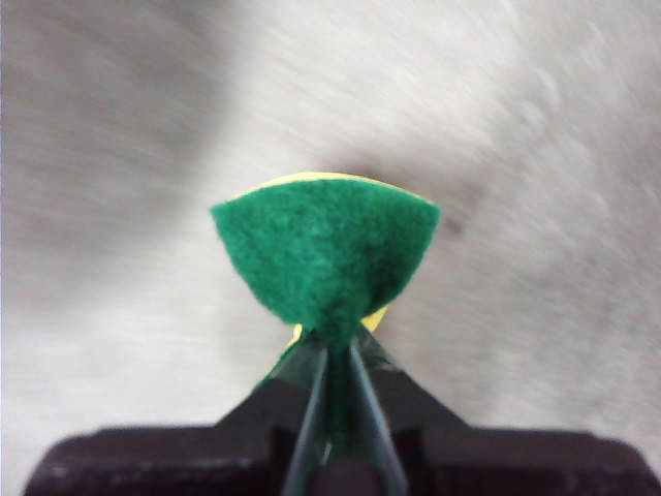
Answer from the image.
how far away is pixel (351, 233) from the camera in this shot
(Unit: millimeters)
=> It's 125 mm away.
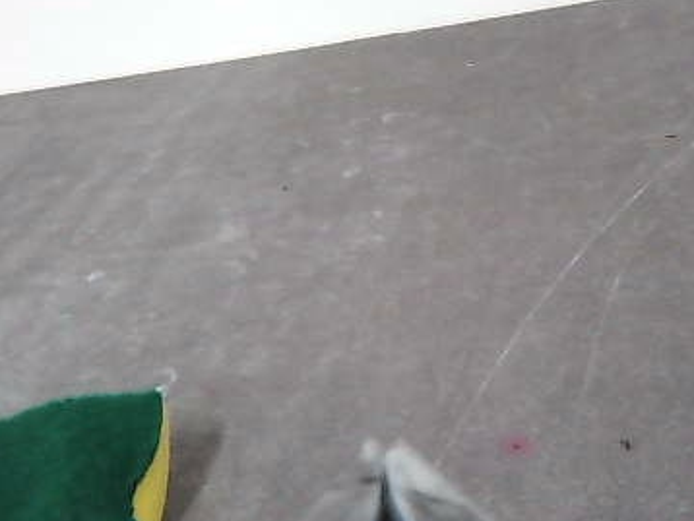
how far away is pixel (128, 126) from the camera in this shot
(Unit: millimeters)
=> It's 691 mm away.
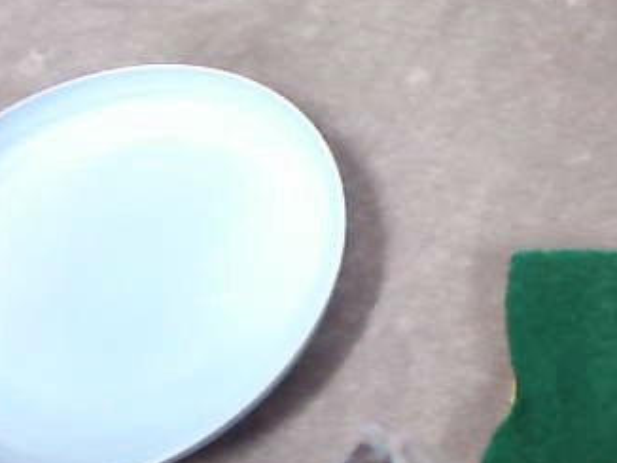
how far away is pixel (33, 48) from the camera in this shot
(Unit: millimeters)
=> It's 471 mm away.
